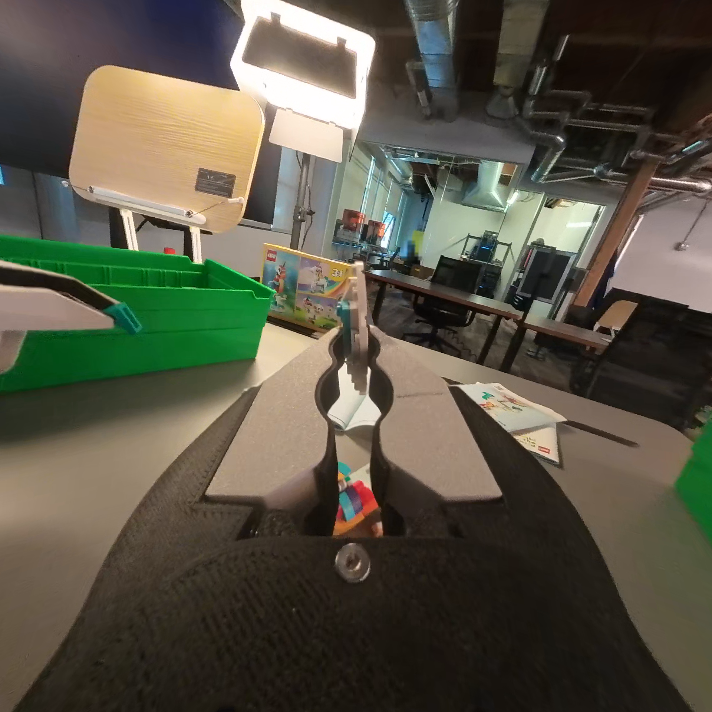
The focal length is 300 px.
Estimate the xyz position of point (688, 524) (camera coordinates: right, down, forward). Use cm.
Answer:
(33.9, 17.2, 30.5)

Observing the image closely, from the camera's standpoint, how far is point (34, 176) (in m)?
2.079

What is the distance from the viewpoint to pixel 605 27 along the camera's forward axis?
2.681 metres

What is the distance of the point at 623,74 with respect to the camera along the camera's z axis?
3078mm

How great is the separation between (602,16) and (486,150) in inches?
61.22

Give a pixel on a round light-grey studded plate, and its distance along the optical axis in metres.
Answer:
(360, 304), 0.117 metres

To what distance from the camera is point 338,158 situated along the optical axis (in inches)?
29.07

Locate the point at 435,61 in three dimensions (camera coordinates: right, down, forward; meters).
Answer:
(0.798, -2.959, 2.996)

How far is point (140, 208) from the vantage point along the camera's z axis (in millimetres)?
526

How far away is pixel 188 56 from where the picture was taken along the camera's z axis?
4.575ft

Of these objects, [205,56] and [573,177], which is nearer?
[205,56]

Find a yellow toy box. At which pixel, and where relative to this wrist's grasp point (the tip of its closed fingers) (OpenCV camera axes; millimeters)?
(304, 293), offset (-103, -112, 445)

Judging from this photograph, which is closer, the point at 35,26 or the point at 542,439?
the point at 542,439

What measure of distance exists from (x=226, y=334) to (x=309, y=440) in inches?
13.50

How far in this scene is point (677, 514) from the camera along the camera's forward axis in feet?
1.039

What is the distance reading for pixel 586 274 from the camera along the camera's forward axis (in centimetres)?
422.0

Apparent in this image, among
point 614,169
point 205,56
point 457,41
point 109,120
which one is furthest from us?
point 614,169

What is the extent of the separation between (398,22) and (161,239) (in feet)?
10.848

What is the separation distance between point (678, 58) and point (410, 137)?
2.819 m
